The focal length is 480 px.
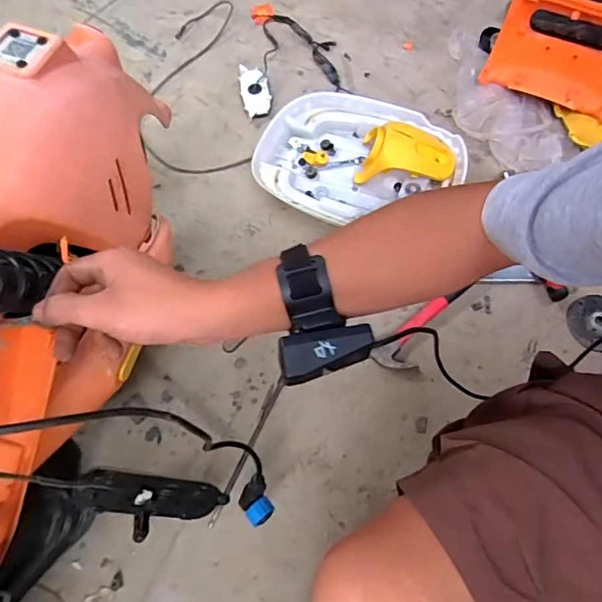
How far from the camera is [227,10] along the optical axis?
1.091 meters

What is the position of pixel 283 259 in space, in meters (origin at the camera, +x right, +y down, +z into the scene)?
(-0.011, -0.032, 0.358)

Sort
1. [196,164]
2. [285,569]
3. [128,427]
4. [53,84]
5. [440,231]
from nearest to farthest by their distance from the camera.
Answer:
[440,231] → [53,84] → [285,569] → [128,427] → [196,164]

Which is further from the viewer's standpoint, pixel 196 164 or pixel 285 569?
pixel 196 164

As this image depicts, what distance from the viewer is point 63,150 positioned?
0.441 m

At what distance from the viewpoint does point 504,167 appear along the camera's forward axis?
0.809 m

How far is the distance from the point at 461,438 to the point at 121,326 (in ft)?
0.904

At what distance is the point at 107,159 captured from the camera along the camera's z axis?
19.30 inches

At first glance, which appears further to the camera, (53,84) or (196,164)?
(196,164)

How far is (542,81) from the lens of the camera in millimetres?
835

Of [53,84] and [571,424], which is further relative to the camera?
[53,84]

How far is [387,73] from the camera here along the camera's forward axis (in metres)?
0.944

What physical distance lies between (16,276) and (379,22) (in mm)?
976

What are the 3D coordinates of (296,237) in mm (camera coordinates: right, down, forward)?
(-5, -108, 811)

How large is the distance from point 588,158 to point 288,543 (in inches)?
22.17

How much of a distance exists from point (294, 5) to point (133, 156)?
77.8 cm

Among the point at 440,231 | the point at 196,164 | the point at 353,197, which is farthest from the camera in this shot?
the point at 196,164

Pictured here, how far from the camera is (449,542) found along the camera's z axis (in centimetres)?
32.3

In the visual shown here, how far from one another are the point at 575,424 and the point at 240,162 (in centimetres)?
71.2

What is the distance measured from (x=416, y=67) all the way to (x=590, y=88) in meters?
0.338

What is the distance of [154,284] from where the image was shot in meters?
0.345

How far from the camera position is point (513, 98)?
86.4 cm

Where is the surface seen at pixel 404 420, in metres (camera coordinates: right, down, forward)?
(0.147, 0.165, 0.660)
